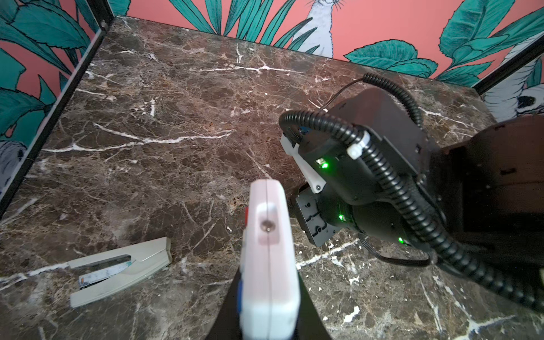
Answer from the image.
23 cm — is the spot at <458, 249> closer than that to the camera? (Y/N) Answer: Y.
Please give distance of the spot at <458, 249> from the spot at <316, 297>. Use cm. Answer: Around 22.5 cm, point to point.
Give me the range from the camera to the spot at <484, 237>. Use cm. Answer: Around 10.2 cm.
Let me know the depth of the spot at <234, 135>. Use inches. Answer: Somewhere near 14.7 in.
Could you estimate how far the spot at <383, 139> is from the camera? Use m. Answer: Looks like 0.114 m.
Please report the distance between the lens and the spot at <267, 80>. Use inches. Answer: The camera is 18.1 in from the spot at <267, 80>.
